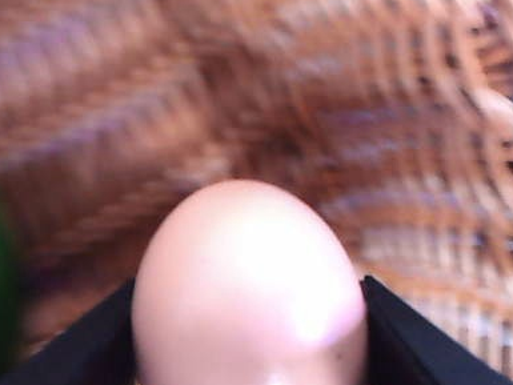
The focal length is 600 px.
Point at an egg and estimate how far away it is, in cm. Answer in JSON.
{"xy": [249, 312], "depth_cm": 8.6}
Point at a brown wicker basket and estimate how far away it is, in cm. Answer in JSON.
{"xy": [152, 15], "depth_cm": 12.8}
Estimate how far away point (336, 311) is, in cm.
9.3
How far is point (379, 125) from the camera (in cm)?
12.3
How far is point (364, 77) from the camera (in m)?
0.12
